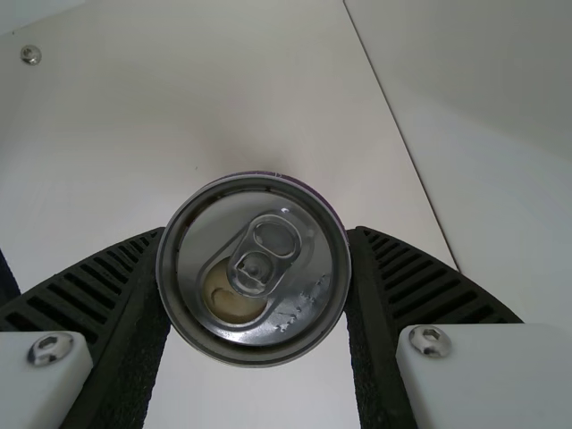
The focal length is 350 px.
camera-to-can at (300, 300) distance = 9.6 centimeters
depth reading for the screw at (31, 54) = 24.3 centimeters
true distance the screw at (31, 54) to the can at (300, 300) = 27.1 centimeters
camera depth of the point at (384, 126) = 25.7 centimeters
the point at (81, 272) observed depth = 8.8 centimeters
depth of the point at (180, 326) = 9.4 centimeters
the point at (479, 121) range from camera = 24.8 centimeters
the point at (206, 281) depth (from camera) = 9.6 centimeters
